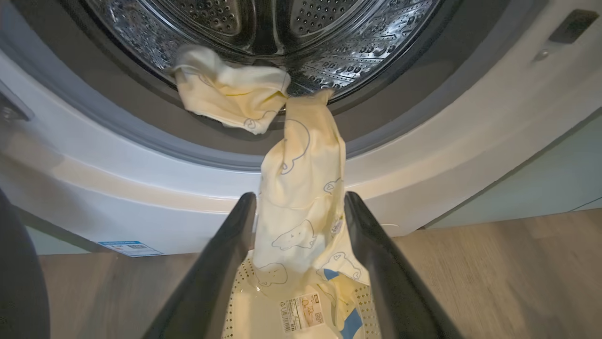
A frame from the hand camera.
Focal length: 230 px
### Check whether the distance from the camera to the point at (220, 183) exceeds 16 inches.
No

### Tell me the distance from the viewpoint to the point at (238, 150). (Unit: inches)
Close to 9.5 inches.

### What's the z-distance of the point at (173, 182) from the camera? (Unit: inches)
Close to 10.3 inches.

